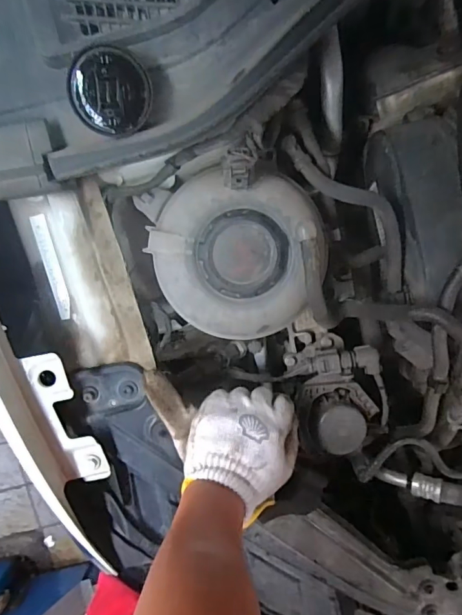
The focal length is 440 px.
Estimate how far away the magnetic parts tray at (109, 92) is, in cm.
33.7
